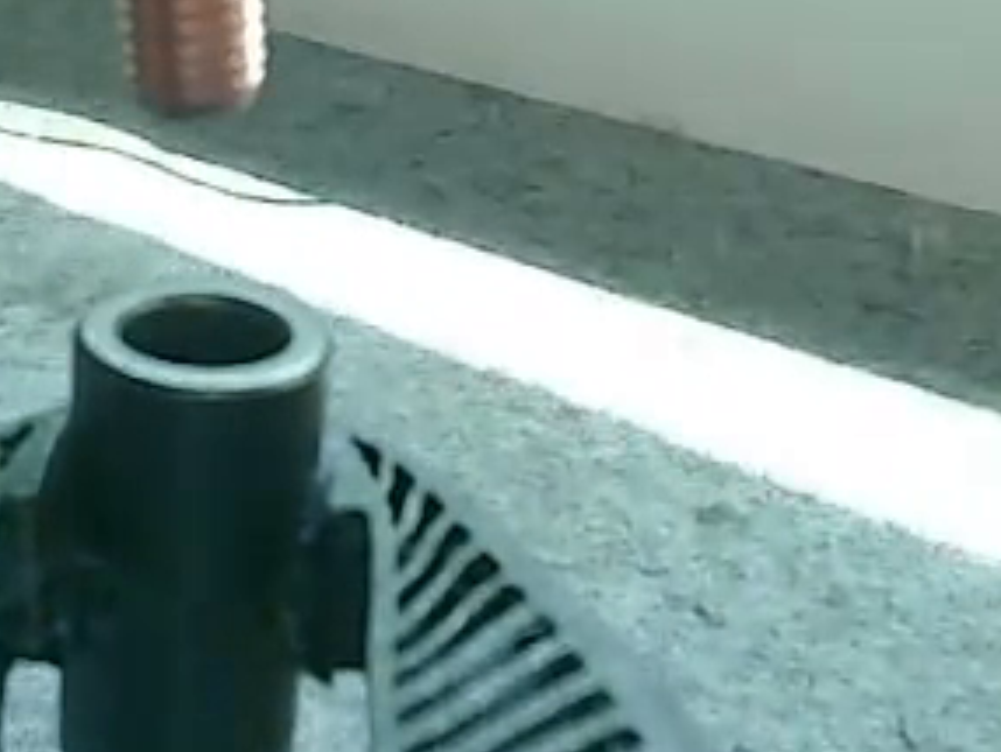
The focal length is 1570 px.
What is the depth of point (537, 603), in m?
0.100
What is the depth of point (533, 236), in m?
0.447
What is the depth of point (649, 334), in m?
0.405
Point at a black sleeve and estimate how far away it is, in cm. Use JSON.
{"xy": [180, 522], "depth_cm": 11.3}
